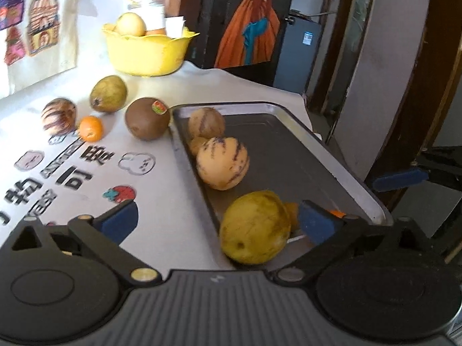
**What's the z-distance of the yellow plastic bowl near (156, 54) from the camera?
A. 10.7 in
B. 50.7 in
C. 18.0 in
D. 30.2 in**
C

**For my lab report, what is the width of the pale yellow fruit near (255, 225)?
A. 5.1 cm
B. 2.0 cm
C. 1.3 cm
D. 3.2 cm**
A

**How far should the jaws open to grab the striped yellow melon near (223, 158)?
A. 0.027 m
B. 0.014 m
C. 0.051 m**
C

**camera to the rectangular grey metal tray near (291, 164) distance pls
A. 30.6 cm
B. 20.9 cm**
A

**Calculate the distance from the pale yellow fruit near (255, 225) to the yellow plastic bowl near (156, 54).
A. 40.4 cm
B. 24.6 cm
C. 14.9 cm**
A

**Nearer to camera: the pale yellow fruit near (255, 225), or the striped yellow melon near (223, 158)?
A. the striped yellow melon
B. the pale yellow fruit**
B

